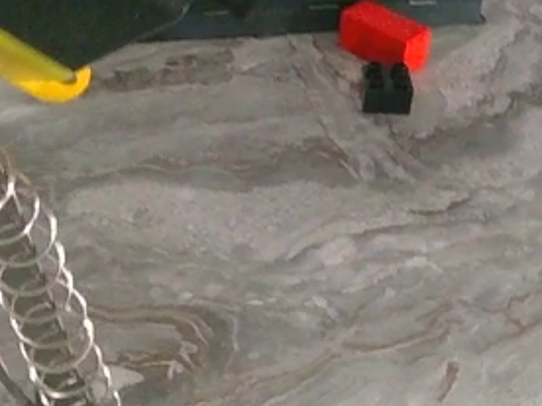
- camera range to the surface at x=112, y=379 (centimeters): 34.5
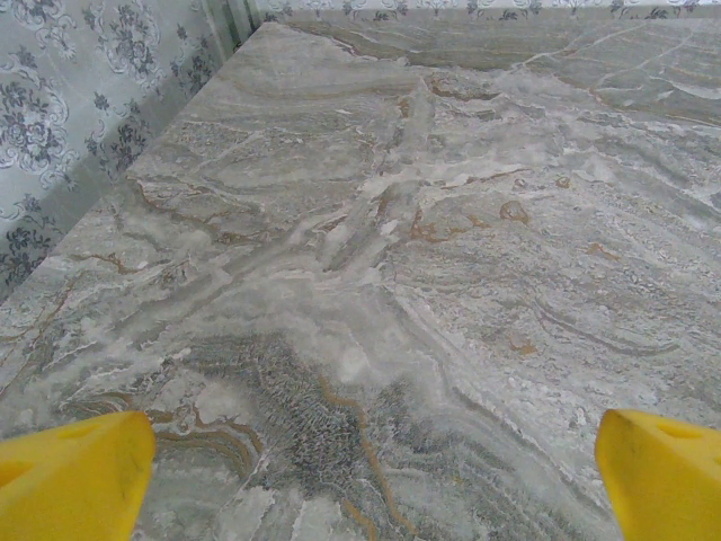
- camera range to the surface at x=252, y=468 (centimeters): 15.2
